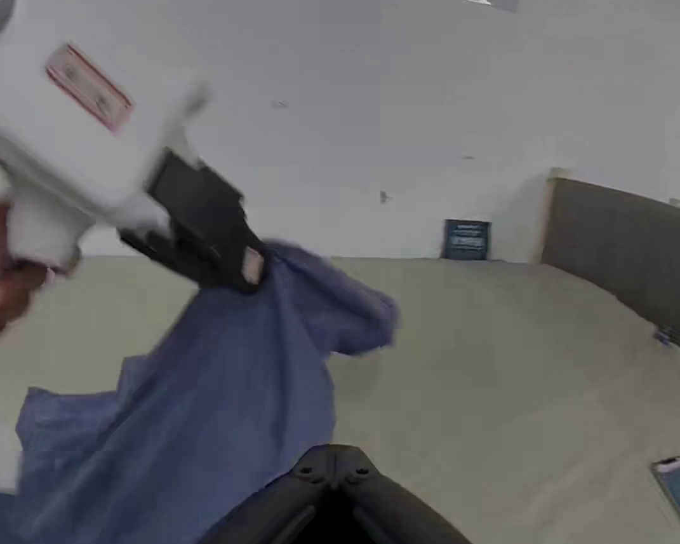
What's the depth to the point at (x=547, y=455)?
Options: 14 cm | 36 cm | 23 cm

36 cm

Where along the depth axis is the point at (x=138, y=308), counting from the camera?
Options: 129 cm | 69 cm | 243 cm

69 cm

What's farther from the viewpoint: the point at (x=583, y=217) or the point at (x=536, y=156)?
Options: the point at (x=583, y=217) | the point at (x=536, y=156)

the point at (x=536, y=156)

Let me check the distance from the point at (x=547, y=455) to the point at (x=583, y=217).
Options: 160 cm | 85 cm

85 cm

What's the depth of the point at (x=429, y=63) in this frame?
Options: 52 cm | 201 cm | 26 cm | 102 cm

102 cm

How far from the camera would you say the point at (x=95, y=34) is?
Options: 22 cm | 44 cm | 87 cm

87 cm

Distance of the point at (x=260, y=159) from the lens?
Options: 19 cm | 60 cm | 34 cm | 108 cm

108 cm

